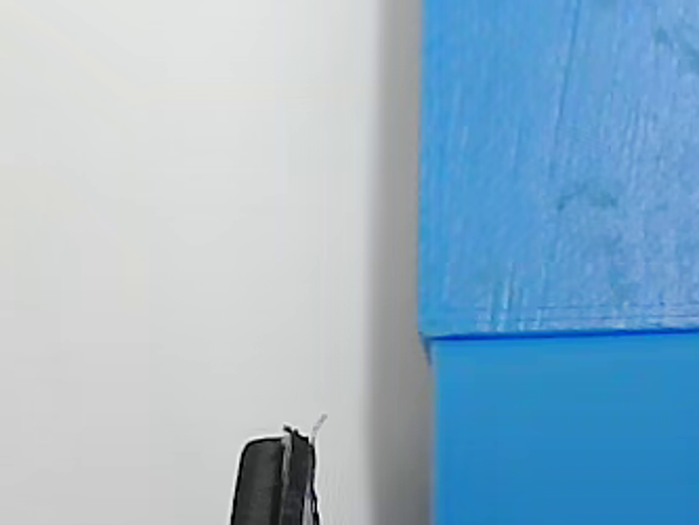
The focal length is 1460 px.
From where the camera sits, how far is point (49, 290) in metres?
0.168

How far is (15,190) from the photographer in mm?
173

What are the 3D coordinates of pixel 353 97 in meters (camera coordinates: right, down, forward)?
(0.000, -0.020, 0.173)

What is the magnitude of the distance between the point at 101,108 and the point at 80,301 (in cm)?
2.5

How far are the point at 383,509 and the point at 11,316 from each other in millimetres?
50

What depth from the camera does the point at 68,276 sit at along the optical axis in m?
0.169

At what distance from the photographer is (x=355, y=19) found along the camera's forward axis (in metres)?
0.176

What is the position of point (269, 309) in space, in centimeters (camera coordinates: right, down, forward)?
(-0.9, 0.5, 16.5)

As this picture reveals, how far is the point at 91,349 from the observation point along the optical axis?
0.542 feet

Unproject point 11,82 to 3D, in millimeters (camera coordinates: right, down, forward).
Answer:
(-43, -23, 178)

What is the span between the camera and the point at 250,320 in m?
0.165

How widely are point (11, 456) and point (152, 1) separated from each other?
6.0cm

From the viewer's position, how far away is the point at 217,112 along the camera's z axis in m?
0.174

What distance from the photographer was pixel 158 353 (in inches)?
6.47

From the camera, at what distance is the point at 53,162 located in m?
0.174
